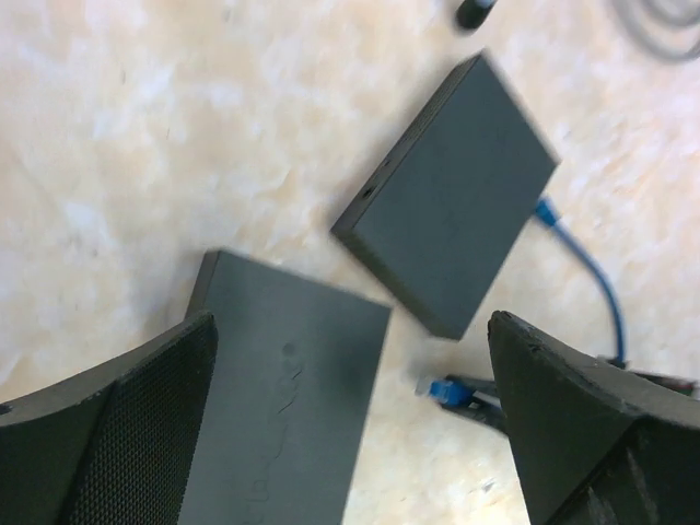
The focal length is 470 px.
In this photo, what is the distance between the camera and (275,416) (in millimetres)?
218

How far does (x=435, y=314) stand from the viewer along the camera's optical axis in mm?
272

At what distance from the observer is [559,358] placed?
0.339 feet

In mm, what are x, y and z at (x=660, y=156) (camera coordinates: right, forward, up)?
(312, 468, 106)

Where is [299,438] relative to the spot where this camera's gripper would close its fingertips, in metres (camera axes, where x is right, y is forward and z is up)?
(-0.025, 0.075, -0.064)

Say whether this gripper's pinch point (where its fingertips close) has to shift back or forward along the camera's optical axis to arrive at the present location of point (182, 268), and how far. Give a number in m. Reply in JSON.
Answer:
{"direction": "forward", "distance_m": 0.074}

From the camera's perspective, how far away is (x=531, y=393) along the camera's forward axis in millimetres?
114

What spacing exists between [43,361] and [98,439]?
14.2 cm

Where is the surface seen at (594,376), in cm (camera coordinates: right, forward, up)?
(4.8, 9.2, -2.3)

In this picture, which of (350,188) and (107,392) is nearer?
(107,392)

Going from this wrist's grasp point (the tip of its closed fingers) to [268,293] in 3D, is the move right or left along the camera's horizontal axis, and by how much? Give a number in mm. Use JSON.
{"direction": "left", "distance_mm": 39}

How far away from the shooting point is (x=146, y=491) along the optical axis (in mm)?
97

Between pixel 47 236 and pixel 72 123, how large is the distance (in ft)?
0.164

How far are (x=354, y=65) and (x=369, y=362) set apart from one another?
0.565ft

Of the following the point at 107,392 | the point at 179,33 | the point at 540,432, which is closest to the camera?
the point at 107,392

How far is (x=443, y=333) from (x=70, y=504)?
23.7 cm

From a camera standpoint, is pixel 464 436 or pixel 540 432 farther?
pixel 464 436

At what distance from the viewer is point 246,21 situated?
0.802ft

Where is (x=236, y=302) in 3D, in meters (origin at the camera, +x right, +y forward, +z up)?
(-0.050, 0.211, -0.018)

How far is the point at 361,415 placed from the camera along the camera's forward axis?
0.798ft

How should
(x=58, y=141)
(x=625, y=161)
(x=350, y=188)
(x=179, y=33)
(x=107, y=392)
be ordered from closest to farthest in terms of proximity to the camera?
(x=107, y=392) < (x=58, y=141) < (x=179, y=33) < (x=350, y=188) < (x=625, y=161)

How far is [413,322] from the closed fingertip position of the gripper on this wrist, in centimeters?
15.3

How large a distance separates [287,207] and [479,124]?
0.448 ft

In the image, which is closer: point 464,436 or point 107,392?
point 107,392

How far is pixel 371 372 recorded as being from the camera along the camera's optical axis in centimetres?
24.7

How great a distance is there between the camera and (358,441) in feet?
0.793

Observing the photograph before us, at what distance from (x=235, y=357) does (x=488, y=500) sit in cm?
22.3
